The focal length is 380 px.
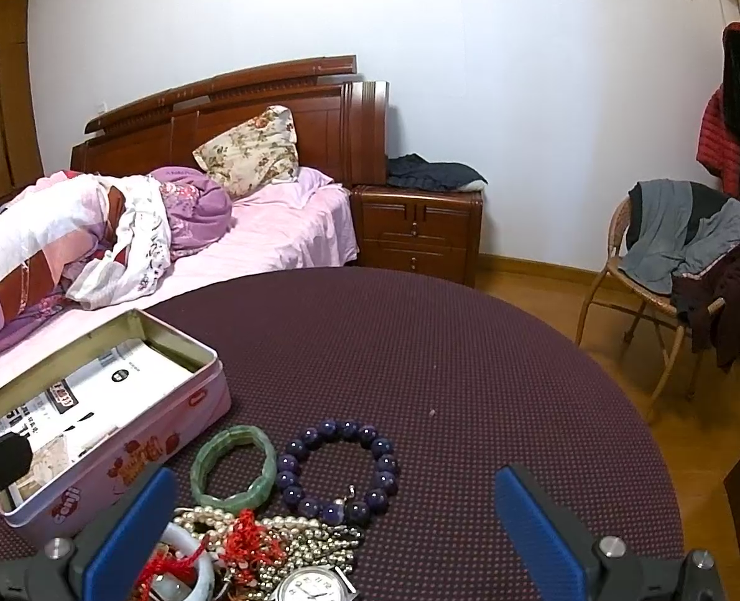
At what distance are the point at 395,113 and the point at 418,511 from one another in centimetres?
180.6

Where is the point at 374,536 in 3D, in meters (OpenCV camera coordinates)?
(0.005, 0.131, 0.184)

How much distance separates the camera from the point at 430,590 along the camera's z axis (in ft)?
0.50

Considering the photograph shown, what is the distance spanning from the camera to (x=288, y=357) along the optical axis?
13.07 inches

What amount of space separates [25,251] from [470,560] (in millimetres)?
960

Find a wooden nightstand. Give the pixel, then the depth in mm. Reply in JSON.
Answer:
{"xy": [418, 232], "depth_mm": 1537}

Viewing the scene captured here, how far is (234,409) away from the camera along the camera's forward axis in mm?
275

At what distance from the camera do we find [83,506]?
0.535 ft

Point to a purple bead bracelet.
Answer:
(341, 472)

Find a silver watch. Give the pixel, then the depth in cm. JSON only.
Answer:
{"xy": [309, 599], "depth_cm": 13.9}

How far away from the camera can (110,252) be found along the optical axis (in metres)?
0.78

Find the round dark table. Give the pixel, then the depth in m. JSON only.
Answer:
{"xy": [468, 369], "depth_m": 0.312}

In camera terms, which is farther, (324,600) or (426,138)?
(426,138)

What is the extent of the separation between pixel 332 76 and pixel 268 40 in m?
0.43

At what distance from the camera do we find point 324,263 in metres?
1.27

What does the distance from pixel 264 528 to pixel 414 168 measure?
168.1 centimetres

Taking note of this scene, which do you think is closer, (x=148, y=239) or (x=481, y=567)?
(x=481, y=567)

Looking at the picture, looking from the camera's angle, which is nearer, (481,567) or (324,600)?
(324,600)

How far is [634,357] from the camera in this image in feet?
4.28

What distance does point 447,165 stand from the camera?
166.0 cm

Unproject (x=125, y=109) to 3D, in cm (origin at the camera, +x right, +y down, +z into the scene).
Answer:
(-137.6, -120.4, 171.2)

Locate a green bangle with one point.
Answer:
(235, 472)
